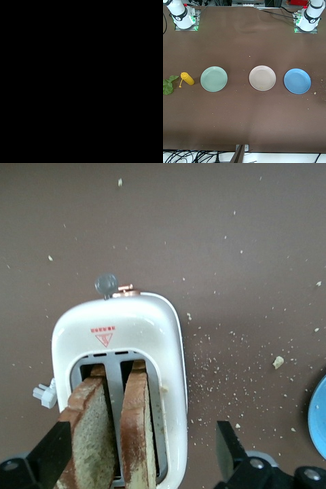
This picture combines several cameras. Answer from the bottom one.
(1) distance from fingertips to the outer slice at pixel (93, 428), in millimeters?
Solution: 94 mm
